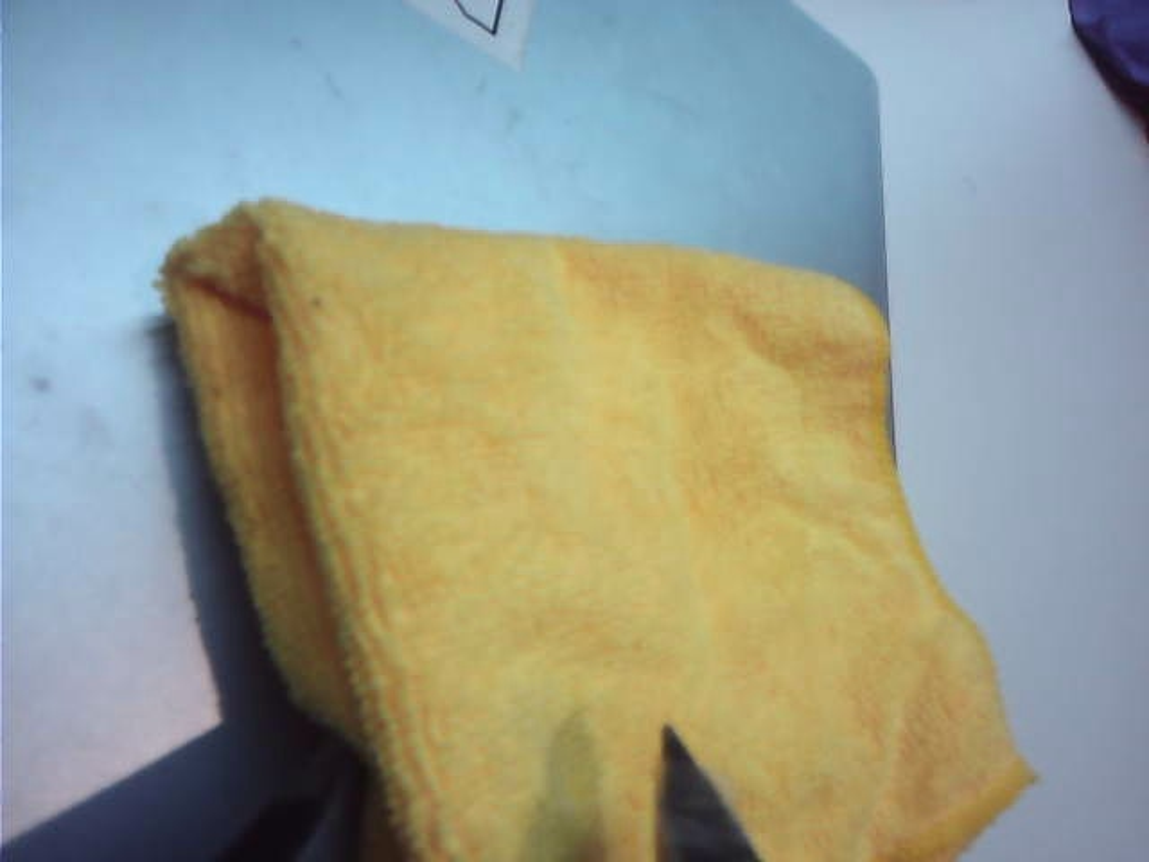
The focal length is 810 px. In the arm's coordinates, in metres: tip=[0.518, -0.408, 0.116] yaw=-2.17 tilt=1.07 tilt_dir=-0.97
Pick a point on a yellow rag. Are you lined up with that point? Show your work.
Yellow rag: pixel (564, 494)
Going straight down, the gripper lands at: (471, 764)
Gap right in the image ≈ 0.014 m
Gap up in the image ≈ 0.041 m
Image right, in the arm's axes = (cos(yaw), sin(yaw)) = (cos(-2.17), sin(-2.17)) = (-0.564, -0.826)
Image up, in the arm's axes = (-sin(yaw), cos(yaw)) = (0.826, -0.564)
Move = gap right × image right + gap up × image up = 0.014 × (-0.564, -0.826) + 0.041 × (0.826, -0.564) = (0.026, -0.035) m
Target = tip + move = (0.518, -0.408) + (0.026, -0.035) = (0.544, -0.443) m
Length of the move = √(0.026² + (-0.035)²) = 0.044 m
Lined up (within 0.02 m)? 0.044 ≥ 0.02, so no
